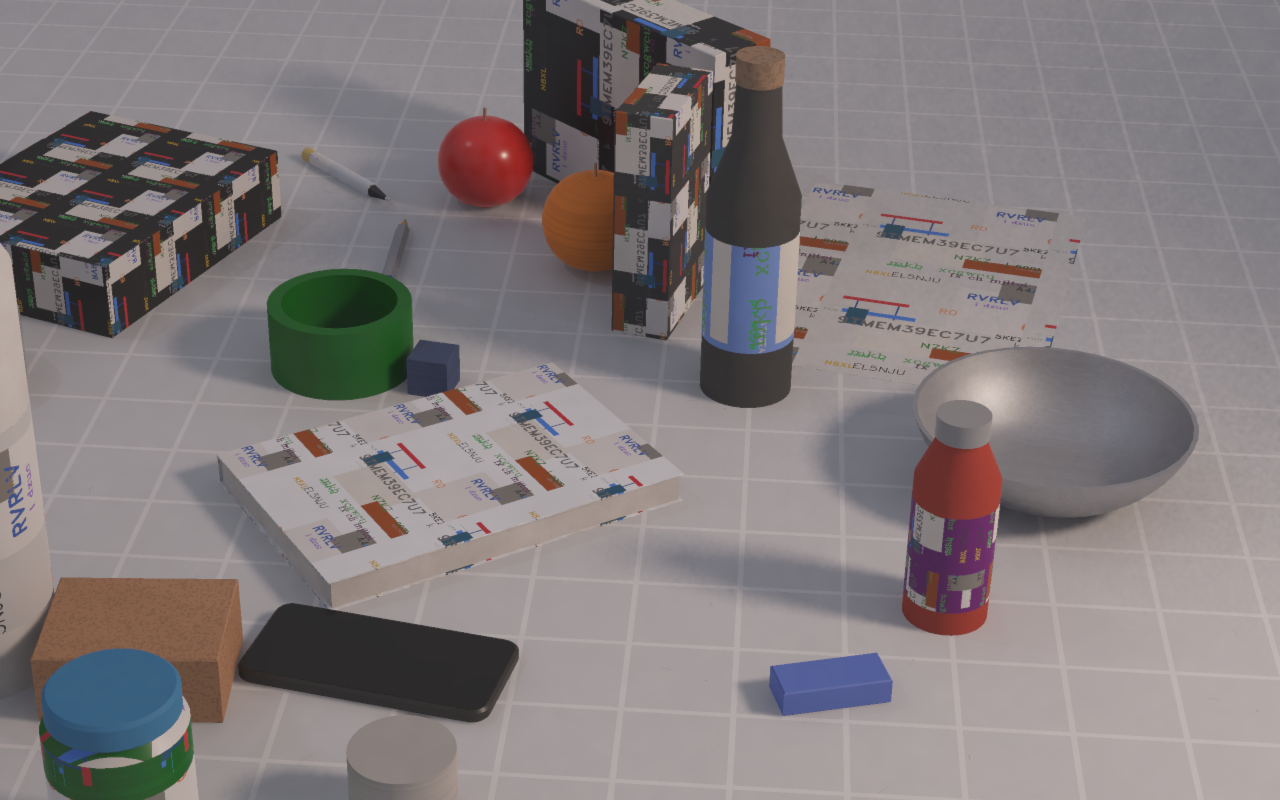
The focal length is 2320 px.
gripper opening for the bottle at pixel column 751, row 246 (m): 0.06
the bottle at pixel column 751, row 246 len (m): 0.24
